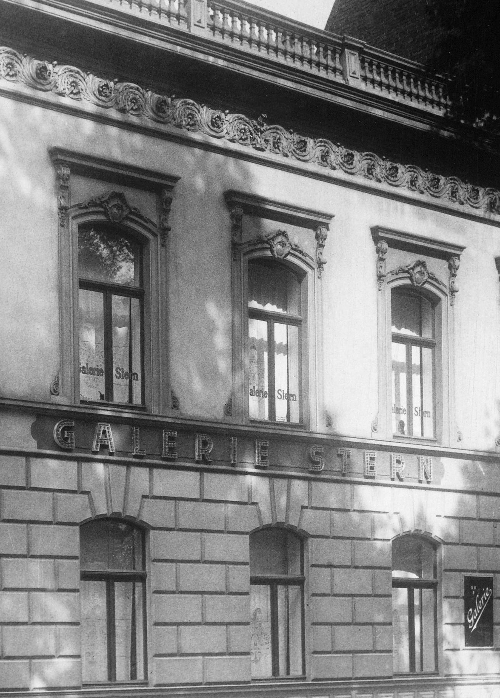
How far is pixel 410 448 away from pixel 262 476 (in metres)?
3.33

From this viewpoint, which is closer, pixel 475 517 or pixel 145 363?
pixel 145 363

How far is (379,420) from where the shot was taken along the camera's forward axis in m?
23.9

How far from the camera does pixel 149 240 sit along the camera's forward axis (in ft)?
68.6

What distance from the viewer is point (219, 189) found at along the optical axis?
21.9 metres

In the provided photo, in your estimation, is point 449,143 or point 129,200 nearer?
point 129,200

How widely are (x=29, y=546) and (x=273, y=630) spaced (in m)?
4.77

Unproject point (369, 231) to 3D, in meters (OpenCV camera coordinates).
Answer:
(1.90, -1.86, 24.17)

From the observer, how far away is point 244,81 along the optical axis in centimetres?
2214

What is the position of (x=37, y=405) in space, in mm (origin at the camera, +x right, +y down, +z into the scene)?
(-2668, 707, 18998)

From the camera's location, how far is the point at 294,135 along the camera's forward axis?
76.0ft

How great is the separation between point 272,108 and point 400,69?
131 inches

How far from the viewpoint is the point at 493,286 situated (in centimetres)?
2633

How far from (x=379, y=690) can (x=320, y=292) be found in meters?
6.12

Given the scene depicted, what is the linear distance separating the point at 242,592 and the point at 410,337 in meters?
5.65

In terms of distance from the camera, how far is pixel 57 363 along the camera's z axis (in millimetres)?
19465

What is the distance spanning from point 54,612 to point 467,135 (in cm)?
777

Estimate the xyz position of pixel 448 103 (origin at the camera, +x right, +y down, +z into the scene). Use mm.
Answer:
(2830, -3495, 21720)

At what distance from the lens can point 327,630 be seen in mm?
22640

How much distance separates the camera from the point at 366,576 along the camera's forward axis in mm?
23399
